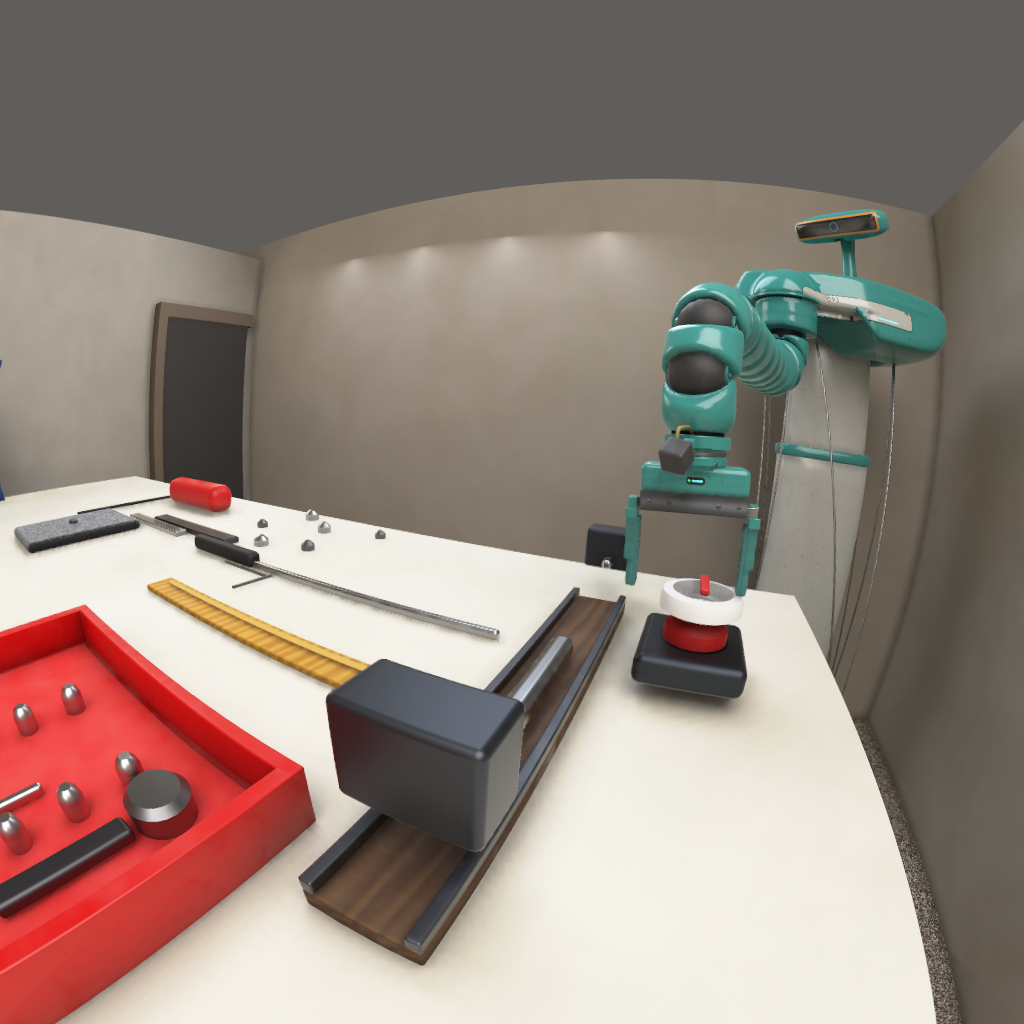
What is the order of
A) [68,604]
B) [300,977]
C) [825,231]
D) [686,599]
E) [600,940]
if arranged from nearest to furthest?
[300,977] → [600,940] → [686,599] → [68,604] → [825,231]

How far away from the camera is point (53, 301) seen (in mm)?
1200

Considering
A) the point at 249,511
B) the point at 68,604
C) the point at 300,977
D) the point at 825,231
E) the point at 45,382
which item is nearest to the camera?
the point at 300,977

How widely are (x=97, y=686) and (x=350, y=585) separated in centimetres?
42.7

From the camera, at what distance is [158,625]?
1.613 feet

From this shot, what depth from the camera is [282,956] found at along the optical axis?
0.510 feet

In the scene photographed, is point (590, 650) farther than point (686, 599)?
Yes

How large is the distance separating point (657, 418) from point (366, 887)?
1.63 m

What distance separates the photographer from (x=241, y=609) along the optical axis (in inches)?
22.86

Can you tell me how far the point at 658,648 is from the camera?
0.46 metres

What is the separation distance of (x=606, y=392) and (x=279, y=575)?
1317 mm

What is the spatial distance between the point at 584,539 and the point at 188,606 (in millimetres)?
1447

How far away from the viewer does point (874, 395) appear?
130.0 centimetres

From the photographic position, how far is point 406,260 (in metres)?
1.89

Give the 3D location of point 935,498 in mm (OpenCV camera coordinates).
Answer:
(1481, -47, 1212)

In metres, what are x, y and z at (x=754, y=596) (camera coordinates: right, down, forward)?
(0.431, 0.150, 0.767)

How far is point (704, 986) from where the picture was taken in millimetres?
150

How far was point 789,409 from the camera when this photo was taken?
113.9 centimetres

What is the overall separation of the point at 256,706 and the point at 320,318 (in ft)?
7.20

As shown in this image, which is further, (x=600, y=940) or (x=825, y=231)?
(x=825, y=231)

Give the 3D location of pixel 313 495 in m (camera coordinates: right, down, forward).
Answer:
(-1.011, -0.084, 2.295)

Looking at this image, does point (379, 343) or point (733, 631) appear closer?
point (733, 631)

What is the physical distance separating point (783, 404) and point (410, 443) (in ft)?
4.90
